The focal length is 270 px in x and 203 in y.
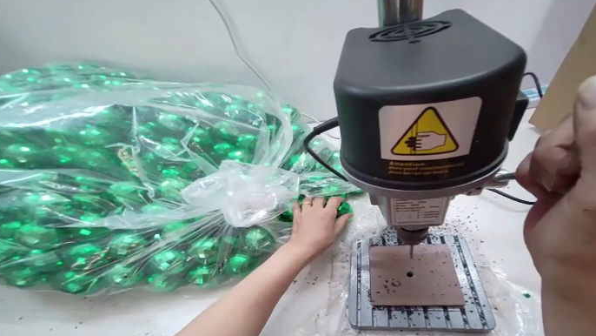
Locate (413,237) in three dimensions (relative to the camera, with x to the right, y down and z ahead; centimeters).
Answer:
(10.9, 8.4, 23.2)

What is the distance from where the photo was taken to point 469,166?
0.407 ft

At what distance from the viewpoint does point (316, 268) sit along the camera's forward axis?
40.4 centimetres

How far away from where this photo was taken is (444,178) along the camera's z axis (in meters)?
0.127

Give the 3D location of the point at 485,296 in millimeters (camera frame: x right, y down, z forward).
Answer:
(231, 204, 271)

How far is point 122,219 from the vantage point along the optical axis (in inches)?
15.56

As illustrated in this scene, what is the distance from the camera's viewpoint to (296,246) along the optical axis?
352 mm

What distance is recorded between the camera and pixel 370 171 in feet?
0.473

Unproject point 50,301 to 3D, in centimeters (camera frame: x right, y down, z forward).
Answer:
(-46.4, 33.1, 50.6)

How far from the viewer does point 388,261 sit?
1.132ft

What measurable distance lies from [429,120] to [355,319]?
324 millimetres

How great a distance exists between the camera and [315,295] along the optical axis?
358 millimetres

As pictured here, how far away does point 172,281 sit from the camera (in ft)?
1.338
